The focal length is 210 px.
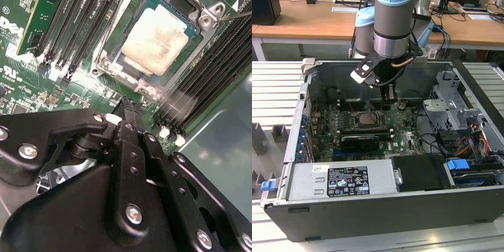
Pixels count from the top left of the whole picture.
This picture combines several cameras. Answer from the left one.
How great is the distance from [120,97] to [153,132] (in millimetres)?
54

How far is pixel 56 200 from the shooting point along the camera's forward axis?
6.0 cm

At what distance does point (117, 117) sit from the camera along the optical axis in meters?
0.14

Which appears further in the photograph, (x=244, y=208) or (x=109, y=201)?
(x=244, y=208)

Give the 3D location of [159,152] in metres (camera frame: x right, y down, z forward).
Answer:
(0.018, 0.015, 0.117)

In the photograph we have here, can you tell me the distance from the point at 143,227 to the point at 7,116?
0.06 metres

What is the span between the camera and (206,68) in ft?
0.62

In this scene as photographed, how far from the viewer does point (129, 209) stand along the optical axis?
0.208 ft

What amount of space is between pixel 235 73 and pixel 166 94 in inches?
2.45

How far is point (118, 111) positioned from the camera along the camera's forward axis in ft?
0.52

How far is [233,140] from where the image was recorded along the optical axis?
0.589 feet

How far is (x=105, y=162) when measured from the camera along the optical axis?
10.2 centimetres

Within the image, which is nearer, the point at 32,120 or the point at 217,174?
the point at 32,120

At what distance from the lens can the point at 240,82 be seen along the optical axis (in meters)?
0.20

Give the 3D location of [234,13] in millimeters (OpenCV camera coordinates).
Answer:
(84, -88, 165)

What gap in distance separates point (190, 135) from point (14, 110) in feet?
0.60

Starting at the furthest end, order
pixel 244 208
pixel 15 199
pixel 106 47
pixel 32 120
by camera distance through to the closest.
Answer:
pixel 106 47 → pixel 244 208 → pixel 32 120 → pixel 15 199
